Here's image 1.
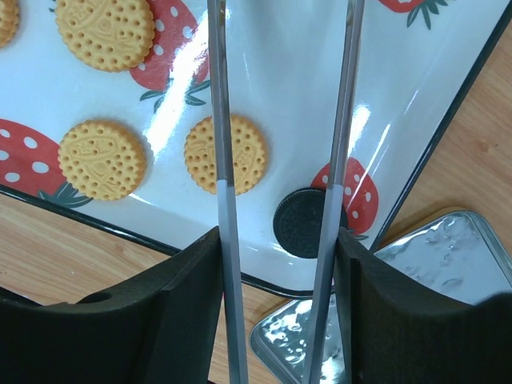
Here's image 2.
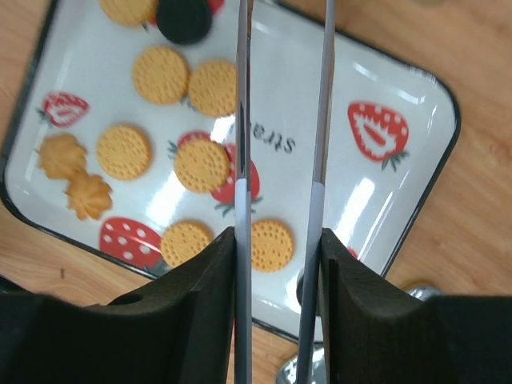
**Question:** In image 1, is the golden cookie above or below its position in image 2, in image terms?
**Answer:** below

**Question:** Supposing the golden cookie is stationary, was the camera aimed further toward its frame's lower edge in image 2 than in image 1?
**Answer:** yes

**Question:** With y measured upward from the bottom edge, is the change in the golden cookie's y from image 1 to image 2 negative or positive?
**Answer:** positive

